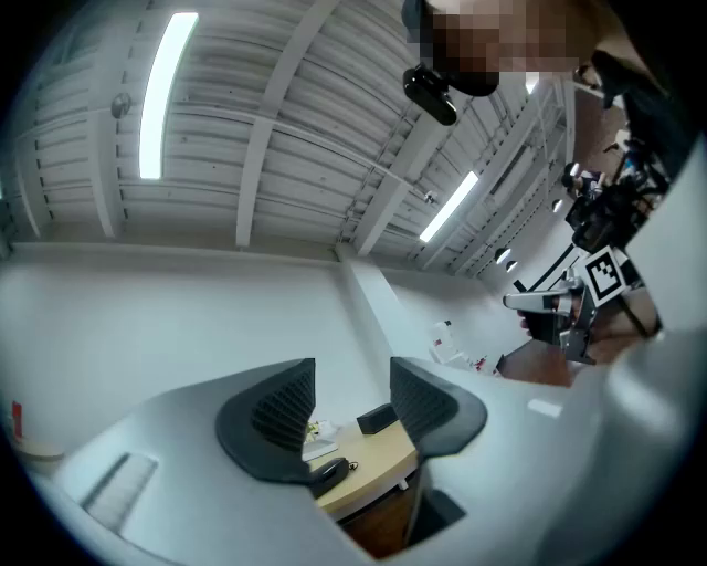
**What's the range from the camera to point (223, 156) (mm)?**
1118 mm

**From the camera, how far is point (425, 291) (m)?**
3.189 m

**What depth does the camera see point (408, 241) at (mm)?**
3110 mm

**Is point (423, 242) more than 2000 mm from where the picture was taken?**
yep

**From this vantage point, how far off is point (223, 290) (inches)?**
54.6 in

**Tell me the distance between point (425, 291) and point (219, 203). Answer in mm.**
3560 mm

